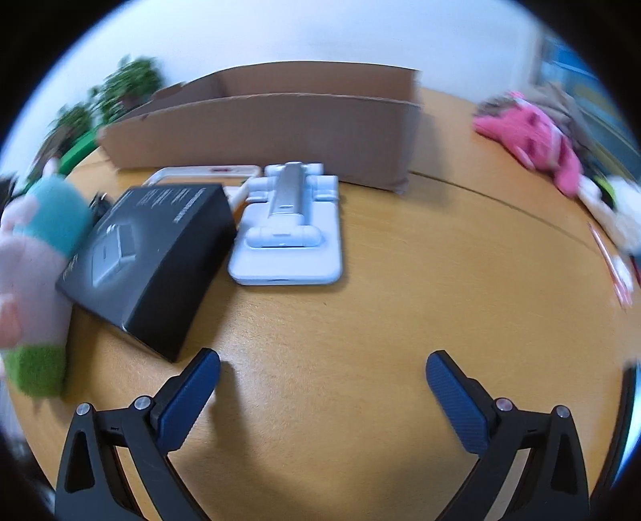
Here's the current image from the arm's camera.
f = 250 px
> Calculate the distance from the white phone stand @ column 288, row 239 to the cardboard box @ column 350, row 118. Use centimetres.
approximately 8.7 centimetres
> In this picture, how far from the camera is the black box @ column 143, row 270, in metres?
approximately 0.093 metres
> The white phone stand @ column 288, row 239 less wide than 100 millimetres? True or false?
true
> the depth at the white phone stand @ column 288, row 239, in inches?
approximately 5.3 inches
